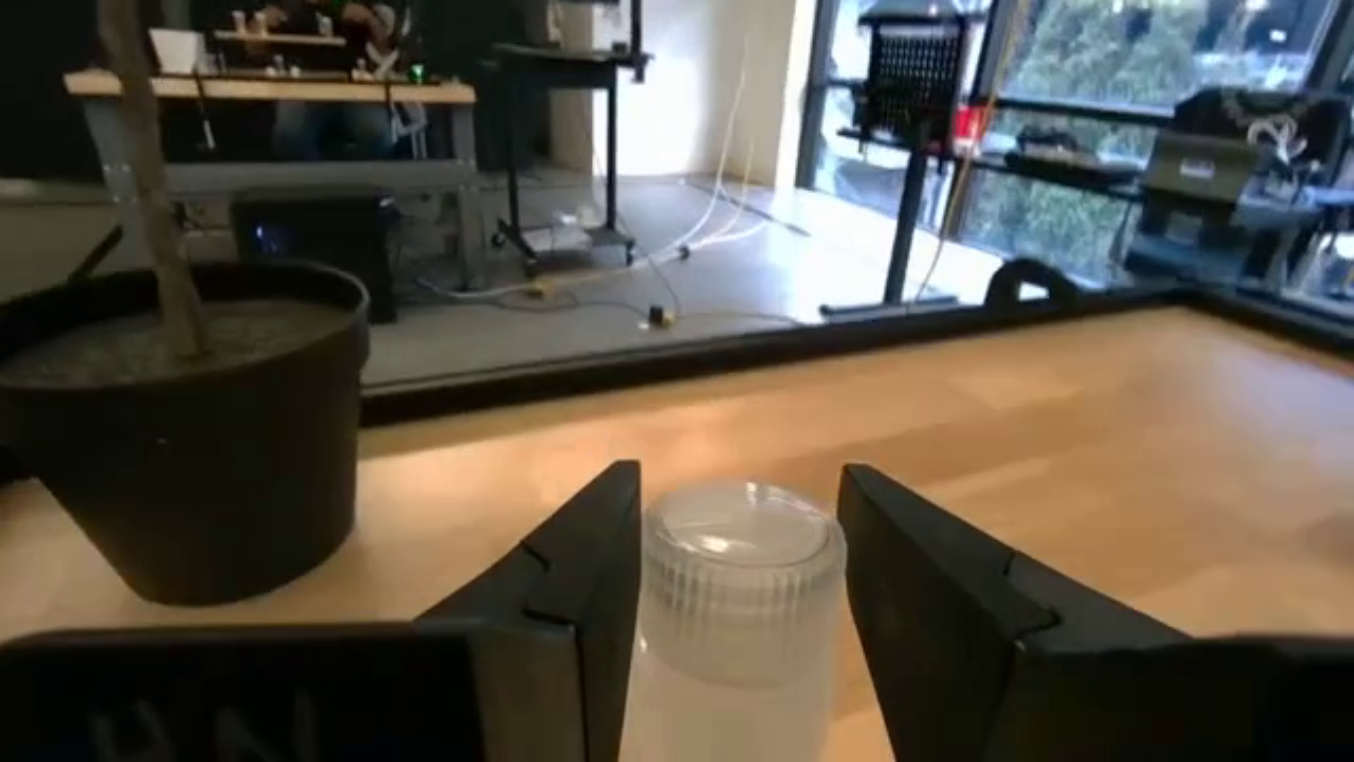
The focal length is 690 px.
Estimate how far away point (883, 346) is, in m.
0.514
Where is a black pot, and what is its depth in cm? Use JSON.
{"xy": [195, 466], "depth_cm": 21.5}
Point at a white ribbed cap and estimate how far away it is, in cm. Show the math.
Location: (745, 549)
Edge pixels: (737, 685), (747, 484)
Size in the image = √((747 - 737)² + (685 - 484)²) = 201 px
Real size ≈ 3.1 cm
Distance = focal length × real size / size in the image = 690 × 3.1 / 201 = 10.6 cm
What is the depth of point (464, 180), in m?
2.938
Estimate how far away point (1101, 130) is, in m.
3.236
